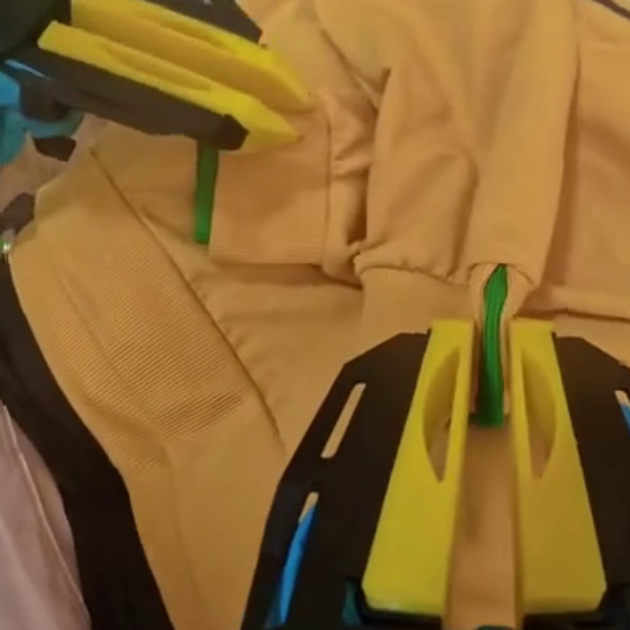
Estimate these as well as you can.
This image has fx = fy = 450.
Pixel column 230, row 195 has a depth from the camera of 26 cm.
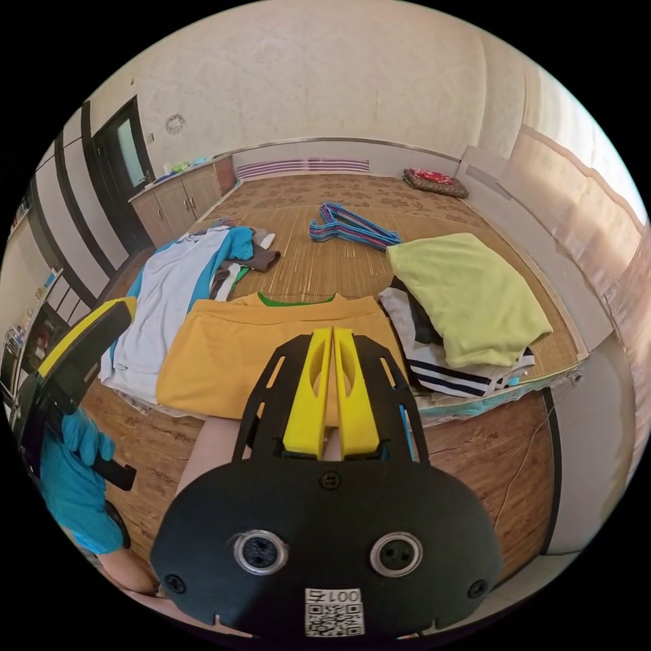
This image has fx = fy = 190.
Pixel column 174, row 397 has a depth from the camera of 33 cm.
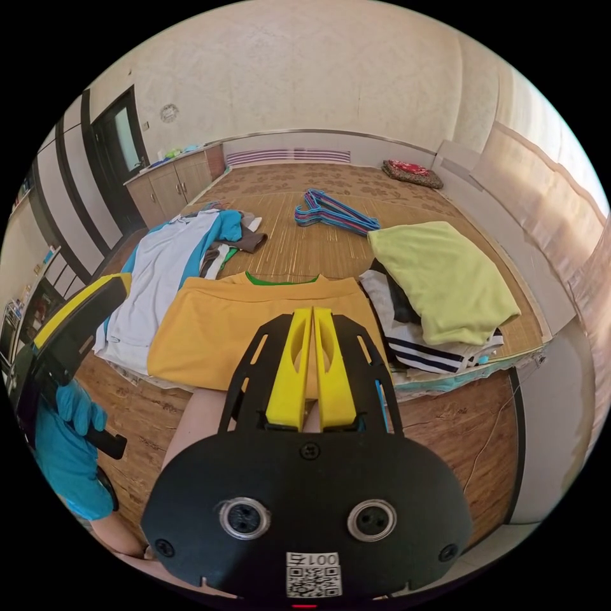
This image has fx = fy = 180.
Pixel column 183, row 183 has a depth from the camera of 132 cm.
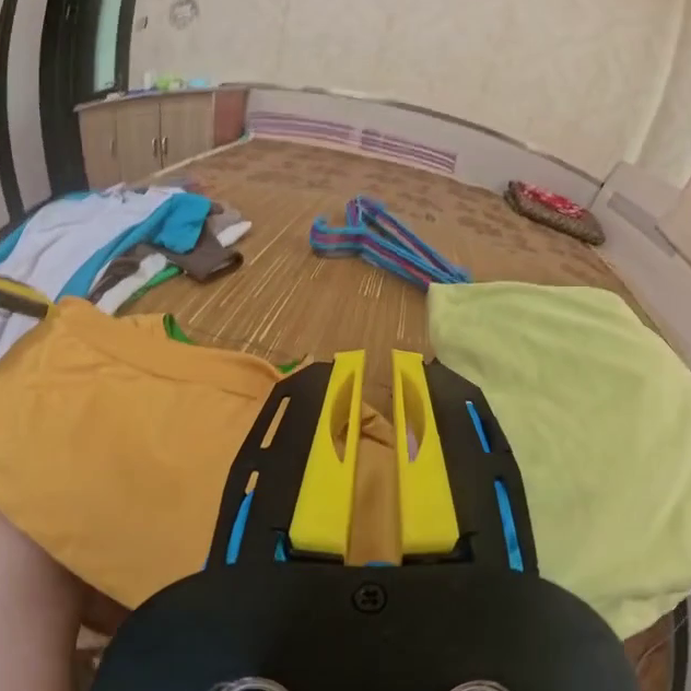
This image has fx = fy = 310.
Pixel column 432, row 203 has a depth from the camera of 122 cm.
